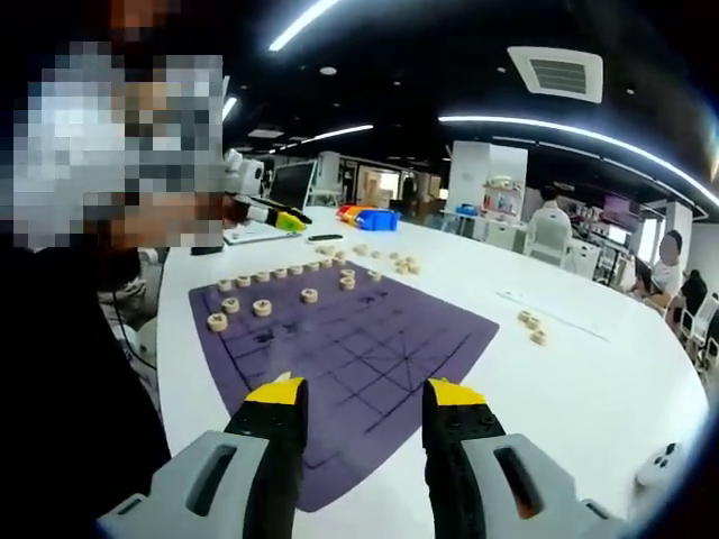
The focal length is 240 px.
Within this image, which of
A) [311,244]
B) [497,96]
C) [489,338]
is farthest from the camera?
[497,96]

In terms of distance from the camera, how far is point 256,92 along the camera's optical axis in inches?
109.28

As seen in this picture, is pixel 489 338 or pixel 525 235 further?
pixel 525 235

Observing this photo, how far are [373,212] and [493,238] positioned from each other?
2.52 m

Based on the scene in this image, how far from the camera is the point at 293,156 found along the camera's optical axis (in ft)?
17.33

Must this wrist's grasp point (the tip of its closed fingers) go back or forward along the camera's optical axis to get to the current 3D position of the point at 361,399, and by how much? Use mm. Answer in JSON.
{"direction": "forward", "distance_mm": 67}

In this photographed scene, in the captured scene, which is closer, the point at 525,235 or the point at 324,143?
the point at 525,235

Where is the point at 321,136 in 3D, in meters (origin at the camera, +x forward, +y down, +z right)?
(4.853, -3.168, -1.039)

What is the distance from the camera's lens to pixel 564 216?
1835mm

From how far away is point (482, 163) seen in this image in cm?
419.0

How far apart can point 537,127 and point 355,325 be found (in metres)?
4.78

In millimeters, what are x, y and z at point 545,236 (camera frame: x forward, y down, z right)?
(2032, -382, 1966)

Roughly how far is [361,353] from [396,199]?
214.82 inches

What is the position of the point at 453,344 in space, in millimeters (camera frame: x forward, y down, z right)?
(285, 96, 114)

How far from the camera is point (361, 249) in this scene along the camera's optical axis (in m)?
0.65

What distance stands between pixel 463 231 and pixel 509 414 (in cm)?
427.9

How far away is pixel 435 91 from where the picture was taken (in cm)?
257.7

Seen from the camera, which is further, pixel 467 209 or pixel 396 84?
pixel 467 209

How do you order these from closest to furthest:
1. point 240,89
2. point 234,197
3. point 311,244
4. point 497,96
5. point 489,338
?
point 489,338, point 234,197, point 311,244, point 497,96, point 240,89

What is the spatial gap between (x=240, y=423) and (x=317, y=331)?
0.746ft

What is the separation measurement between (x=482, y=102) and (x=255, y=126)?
15.251 feet

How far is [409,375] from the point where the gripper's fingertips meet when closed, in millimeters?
119

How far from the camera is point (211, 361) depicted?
205 mm

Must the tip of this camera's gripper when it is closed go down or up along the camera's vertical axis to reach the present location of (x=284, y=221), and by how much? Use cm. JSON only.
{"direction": "up", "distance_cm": 13.5}

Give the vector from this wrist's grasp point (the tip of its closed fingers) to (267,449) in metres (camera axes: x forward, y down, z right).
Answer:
(-0.076, -0.001, -0.041)

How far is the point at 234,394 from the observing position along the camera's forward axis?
172 millimetres

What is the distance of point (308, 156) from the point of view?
207.04 inches
